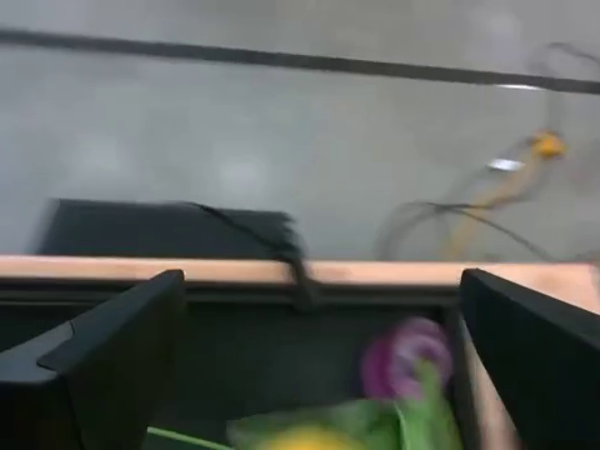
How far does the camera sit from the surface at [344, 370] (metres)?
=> 0.37
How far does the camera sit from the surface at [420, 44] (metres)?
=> 1.69
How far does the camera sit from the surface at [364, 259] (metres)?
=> 1.30
